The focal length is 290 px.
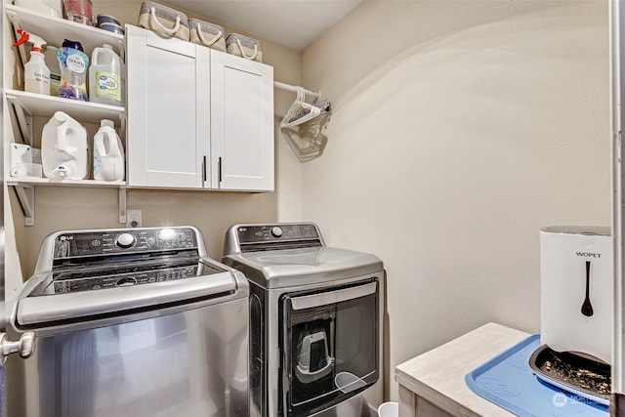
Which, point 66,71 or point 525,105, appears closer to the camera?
point 525,105

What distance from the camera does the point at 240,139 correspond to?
188 centimetres

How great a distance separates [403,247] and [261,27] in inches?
74.7

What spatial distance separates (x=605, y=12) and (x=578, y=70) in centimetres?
17

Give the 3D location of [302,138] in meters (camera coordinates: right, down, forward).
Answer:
(-0.09, -0.60, 2.50)

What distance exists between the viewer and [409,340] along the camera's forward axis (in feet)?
5.26

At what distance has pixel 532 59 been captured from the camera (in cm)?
112

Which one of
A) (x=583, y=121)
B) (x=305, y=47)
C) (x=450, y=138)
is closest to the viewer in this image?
(x=583, y=121)

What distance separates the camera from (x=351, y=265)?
5.03 feet

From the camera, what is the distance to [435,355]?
37.1 inches

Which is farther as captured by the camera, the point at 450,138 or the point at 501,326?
the point at 450,138

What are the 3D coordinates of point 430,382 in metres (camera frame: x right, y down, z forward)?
(0.32, 0.47, 0.79)

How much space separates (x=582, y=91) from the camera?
39.6 inches

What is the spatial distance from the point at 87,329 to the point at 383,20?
2.08 m

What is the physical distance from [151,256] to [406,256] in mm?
1367

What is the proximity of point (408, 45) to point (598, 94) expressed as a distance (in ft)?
3.04

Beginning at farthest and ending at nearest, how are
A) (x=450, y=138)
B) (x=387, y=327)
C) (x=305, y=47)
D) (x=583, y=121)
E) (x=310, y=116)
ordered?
(x=305, y=47), (x=310, y=116), (x=387, y=327), (x=450, y=138), (x=583, y=121)

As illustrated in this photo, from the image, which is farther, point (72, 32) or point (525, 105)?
point (72, 32)

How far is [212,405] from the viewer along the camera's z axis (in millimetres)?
1133

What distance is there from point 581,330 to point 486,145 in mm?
781

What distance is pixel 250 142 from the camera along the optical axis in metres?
1.92

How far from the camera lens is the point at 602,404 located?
690 millimetres

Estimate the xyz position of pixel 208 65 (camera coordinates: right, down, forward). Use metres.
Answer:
(-0.62, -0.85, 1.74)
